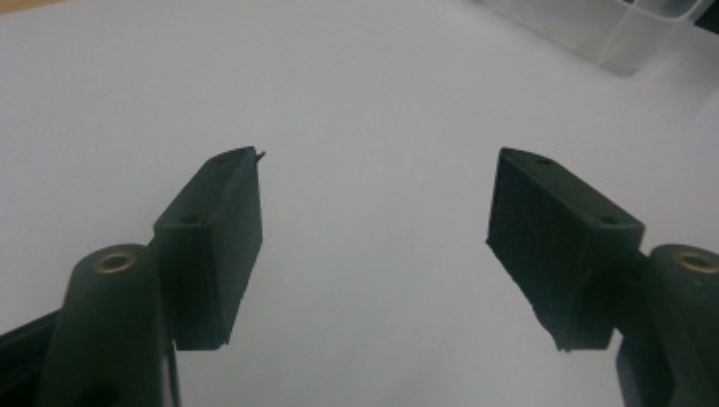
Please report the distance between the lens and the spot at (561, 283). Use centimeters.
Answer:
8.1
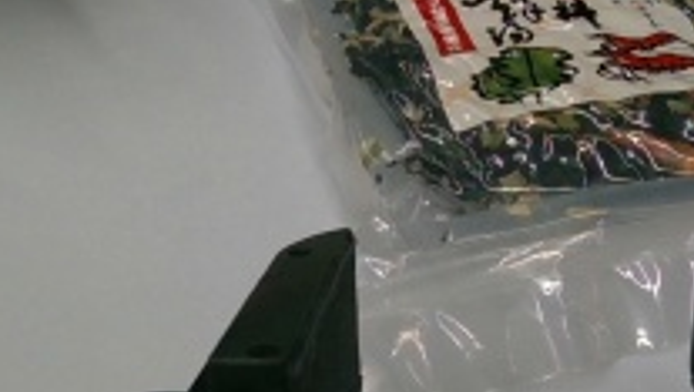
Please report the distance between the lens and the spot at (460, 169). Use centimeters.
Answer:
20.2
